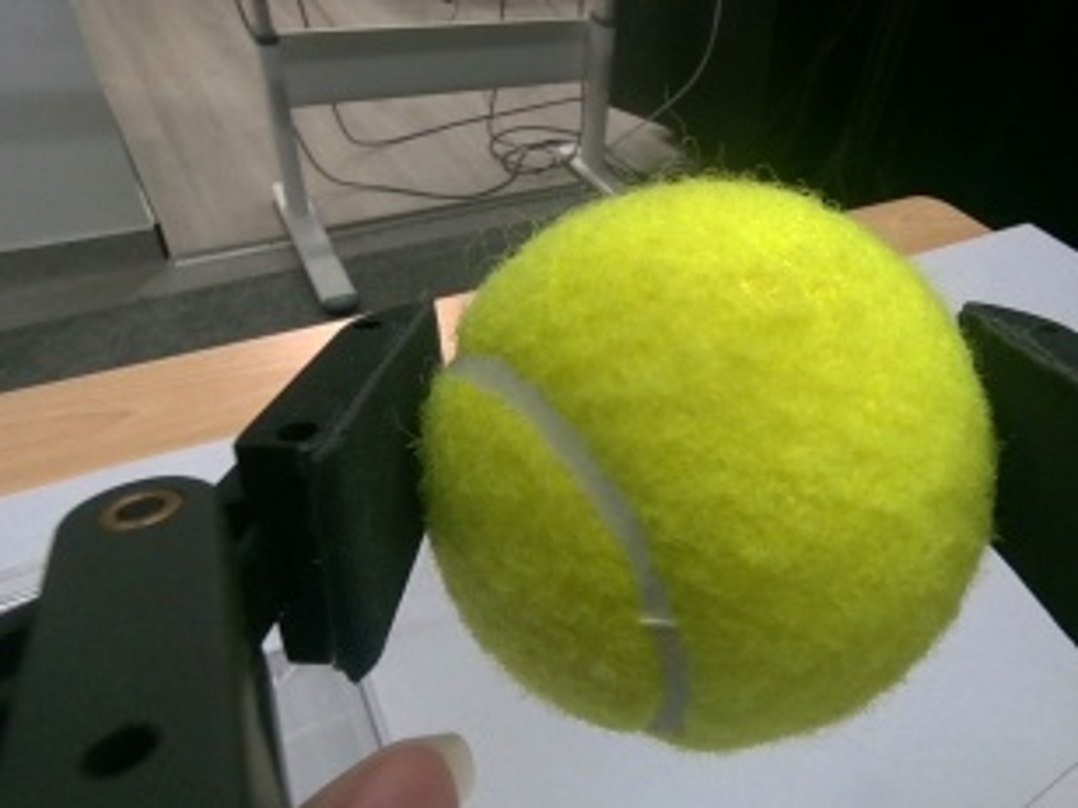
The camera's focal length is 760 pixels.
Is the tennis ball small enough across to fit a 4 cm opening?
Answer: no
